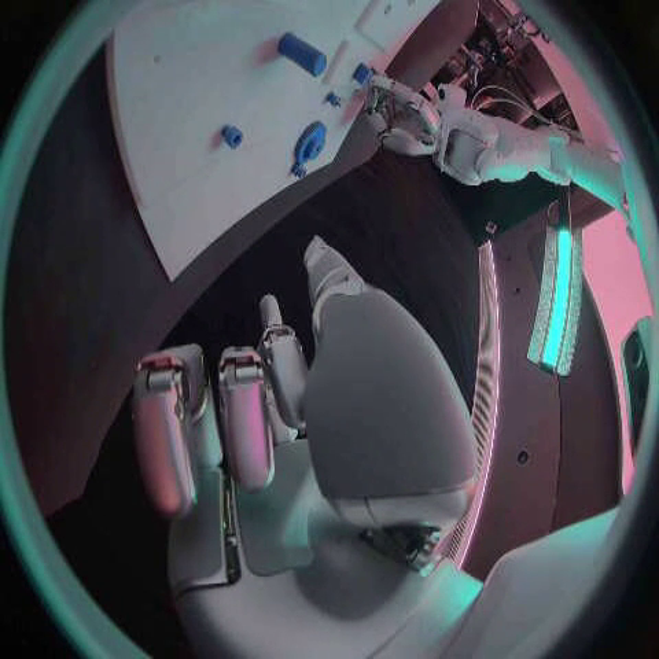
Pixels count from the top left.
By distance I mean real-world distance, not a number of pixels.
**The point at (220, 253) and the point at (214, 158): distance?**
16.7 cm

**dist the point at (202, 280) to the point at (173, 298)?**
5.5 cm

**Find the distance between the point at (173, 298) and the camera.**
21.2 cm

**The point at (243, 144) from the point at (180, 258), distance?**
12.6 cm

